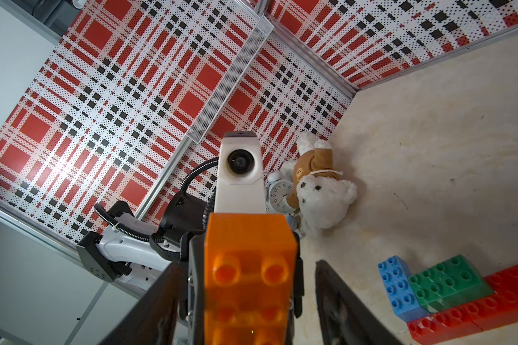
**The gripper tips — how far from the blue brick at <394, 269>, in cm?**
28.8 cm.

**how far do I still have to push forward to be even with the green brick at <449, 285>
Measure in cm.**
8.0 cm.

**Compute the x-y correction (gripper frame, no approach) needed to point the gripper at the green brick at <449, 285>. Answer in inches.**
Right: 8.6 in / down: 4.9 in.

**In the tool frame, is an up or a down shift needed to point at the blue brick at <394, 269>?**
Down.

